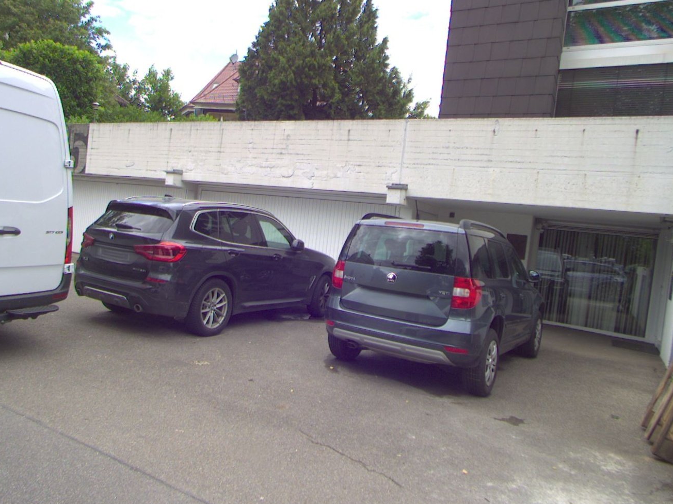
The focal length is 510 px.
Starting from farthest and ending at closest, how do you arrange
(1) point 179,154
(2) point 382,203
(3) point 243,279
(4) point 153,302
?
(1) point 179,154
(2) point 382,203
(3) point 243,279
(4) point 153,302

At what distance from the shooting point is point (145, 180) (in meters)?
12.7

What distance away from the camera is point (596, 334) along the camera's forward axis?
10.3m

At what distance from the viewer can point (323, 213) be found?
1054 cm

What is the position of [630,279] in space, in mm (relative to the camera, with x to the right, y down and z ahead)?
(5650, 494, 10355)

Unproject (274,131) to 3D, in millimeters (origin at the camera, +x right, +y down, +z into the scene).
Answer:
(-1288, -2377, 10358)

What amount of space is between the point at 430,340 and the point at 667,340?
17.8ft

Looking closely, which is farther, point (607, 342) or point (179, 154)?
point (179, 154)

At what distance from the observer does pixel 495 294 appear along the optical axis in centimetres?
486

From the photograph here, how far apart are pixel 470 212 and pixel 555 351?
11.8 feet

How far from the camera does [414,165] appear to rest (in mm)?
9047

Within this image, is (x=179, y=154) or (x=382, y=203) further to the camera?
(x=179, y=154)

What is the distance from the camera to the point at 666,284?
9.40m

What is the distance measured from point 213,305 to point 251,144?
5.22 m

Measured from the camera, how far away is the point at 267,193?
11.1 meters

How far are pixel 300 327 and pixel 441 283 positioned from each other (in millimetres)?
3211

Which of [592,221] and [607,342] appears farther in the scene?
[592,221]

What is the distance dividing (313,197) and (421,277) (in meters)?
5.97

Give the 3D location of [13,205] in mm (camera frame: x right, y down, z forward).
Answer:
(-2910, -404, 4351)

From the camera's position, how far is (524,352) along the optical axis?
7.35 meters

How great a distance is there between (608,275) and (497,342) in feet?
21.9

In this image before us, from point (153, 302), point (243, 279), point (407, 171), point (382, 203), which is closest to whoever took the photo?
point (153, 302)

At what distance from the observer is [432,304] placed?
4.91 m
